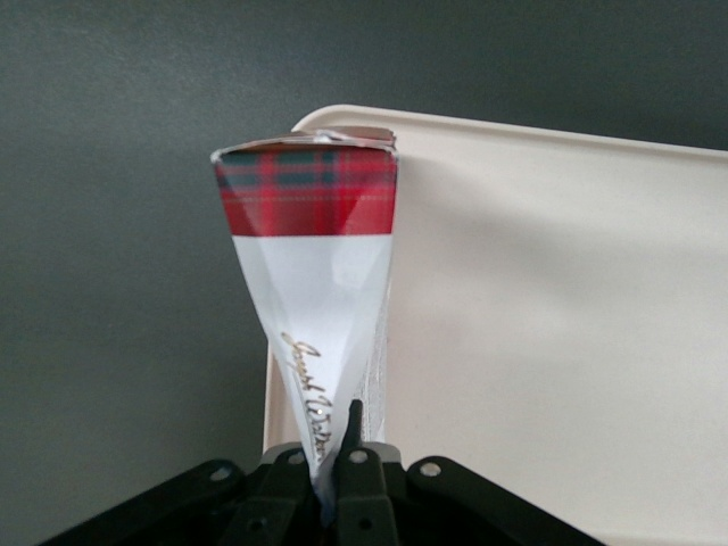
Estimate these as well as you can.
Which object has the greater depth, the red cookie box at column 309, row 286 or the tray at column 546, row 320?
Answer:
The tray sits farther back.
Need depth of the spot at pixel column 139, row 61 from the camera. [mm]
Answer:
The spot at pixel column 139, row 61 sits about 224 mm away.
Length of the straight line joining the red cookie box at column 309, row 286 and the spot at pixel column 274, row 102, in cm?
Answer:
Estimated: 15.2 cm.
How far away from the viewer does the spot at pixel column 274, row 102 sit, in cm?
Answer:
Close to 23.0 cm.
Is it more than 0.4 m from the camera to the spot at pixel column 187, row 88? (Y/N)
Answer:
N
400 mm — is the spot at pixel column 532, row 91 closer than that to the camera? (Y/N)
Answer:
Y
